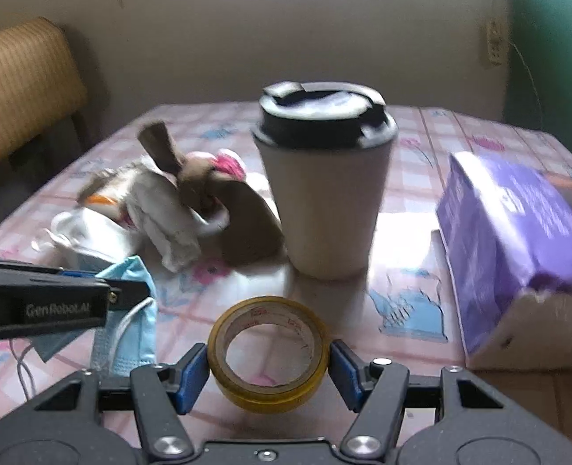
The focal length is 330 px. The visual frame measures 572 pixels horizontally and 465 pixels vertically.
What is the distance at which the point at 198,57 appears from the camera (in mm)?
991

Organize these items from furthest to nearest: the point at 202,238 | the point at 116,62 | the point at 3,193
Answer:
the point at 116,62
the point at 3,193
the point at 202,238

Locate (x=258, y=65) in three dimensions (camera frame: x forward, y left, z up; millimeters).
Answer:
(996, 83, 560)

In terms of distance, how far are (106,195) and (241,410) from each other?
0.846ft

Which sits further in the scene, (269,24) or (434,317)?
(269,24)

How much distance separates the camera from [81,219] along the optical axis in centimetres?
23.2

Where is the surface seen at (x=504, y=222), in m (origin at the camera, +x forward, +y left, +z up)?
(0.146, -0.114, 0.008)

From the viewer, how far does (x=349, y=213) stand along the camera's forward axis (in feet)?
0.589

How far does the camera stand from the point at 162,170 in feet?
0.909

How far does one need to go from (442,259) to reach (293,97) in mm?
154

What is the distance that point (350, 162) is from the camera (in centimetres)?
15.4

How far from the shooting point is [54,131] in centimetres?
108.4

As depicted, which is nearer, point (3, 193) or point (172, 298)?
point (172, 298)

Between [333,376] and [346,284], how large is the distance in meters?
0.104

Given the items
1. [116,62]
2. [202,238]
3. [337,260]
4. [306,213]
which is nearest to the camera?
[306,213]

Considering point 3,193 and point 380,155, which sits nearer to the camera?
point 380,155

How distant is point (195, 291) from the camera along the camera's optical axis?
222 millimetres

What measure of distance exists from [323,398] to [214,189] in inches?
6.80

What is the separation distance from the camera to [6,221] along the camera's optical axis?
327 mm

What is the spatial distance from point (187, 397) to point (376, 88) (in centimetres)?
110.3

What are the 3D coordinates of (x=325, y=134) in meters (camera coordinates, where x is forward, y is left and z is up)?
(0.148, -0.018, 0.046)

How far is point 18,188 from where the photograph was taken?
0.915 m

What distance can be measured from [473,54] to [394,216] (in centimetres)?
97.9
